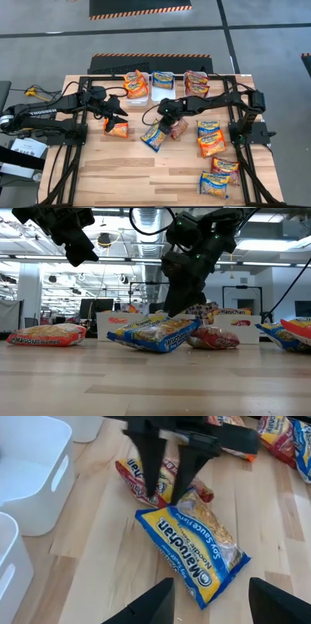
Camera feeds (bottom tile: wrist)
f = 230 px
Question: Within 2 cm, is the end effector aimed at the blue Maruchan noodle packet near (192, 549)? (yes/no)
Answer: No.

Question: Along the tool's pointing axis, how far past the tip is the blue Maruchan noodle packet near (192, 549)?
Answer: 0.174 m.

